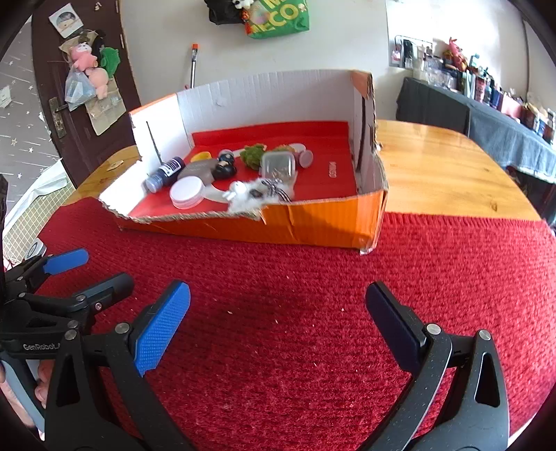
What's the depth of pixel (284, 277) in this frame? 0.143 m
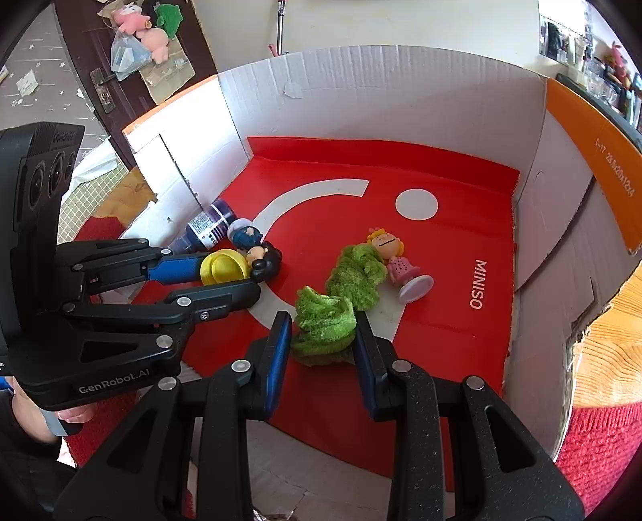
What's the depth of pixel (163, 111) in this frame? 0.146 m
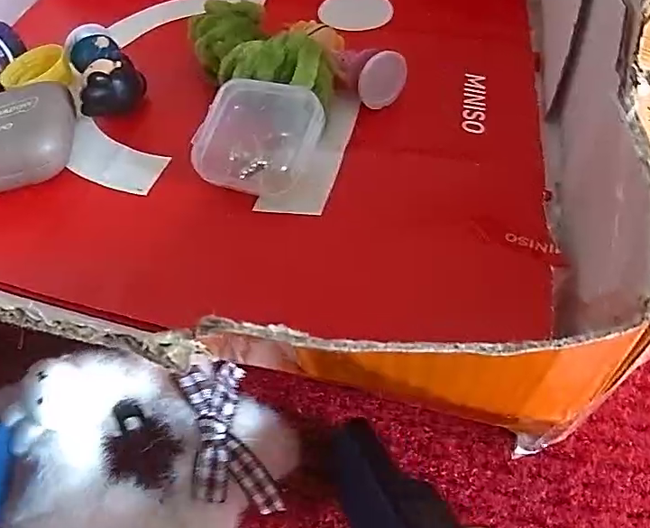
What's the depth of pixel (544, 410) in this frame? 0.097 m
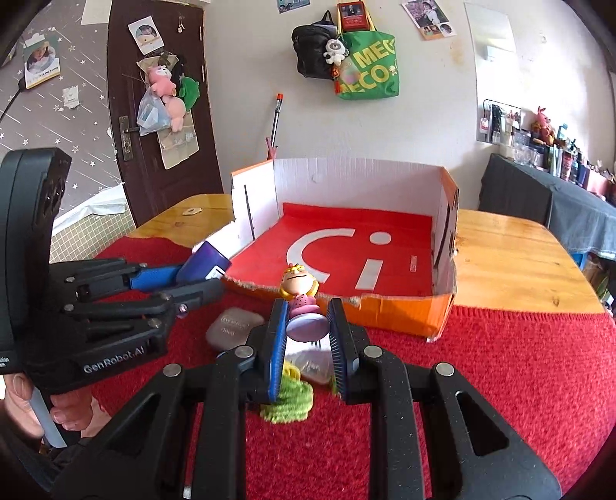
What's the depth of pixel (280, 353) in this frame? 0.082 m
